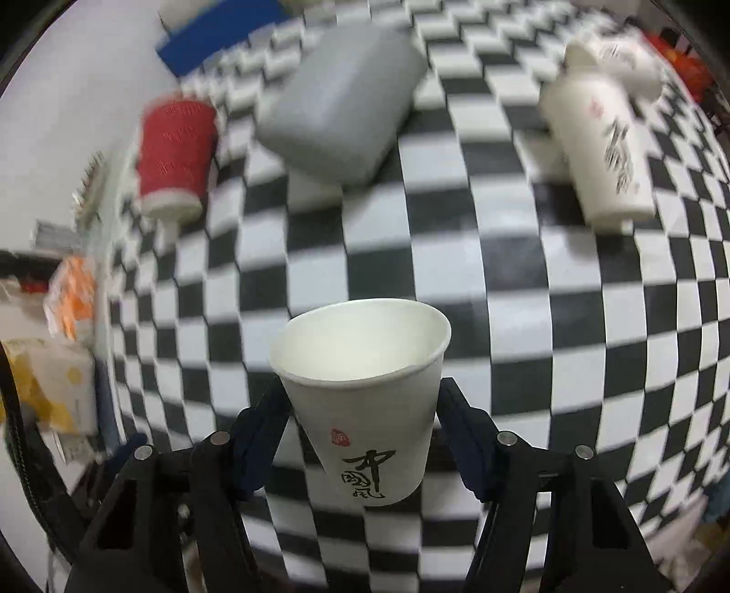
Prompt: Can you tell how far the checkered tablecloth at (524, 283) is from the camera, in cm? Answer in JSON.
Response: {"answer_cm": 15.3}

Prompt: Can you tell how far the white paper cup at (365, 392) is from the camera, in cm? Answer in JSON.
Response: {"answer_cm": 8.2}

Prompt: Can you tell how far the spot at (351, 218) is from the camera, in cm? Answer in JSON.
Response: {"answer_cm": 18.5}

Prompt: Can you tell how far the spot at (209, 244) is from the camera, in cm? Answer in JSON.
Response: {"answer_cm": 22.0}

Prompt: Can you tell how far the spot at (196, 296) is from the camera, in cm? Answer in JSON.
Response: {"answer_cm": 22.1}

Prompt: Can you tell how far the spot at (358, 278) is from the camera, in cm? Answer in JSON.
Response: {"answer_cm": 18.2}

